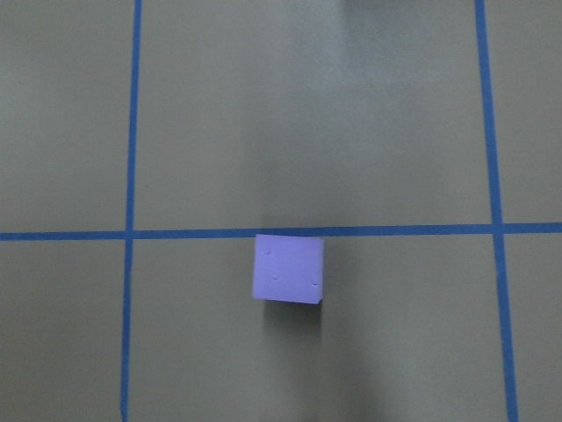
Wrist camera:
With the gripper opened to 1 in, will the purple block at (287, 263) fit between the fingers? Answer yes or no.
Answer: No
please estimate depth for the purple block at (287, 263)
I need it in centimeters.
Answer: 38.1 cm from the camera.
